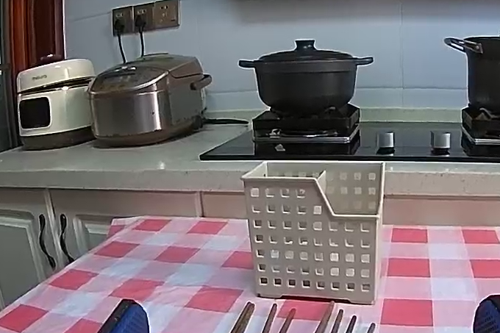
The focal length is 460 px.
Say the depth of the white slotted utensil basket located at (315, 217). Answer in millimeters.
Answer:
478 millimeters, roughly.
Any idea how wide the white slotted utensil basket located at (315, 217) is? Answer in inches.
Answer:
It measures about 5.6 inches.
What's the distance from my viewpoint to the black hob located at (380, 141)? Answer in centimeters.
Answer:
It's 81.4 centimeters away.
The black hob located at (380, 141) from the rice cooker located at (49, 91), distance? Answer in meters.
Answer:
Looks like 0.878 meters.
